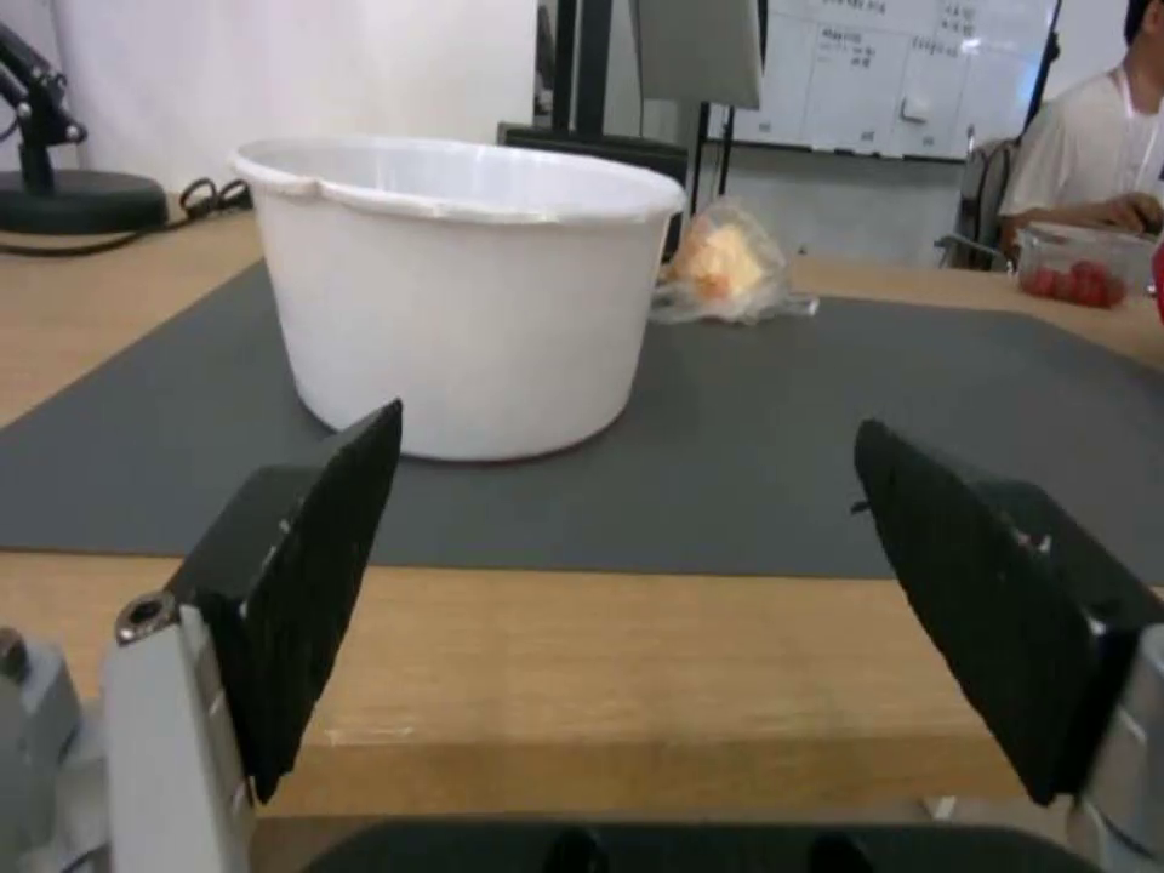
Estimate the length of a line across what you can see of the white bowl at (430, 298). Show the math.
True size ~ 17.2 cm
Endpoints: (273, 283), (646, 320)
Apparent size = sqrt((646 - 273)**2 + (320 - 283)**2) = 375 px
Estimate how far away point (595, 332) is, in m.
0.27
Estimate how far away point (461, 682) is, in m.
0.18
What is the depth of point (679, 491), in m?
0.28
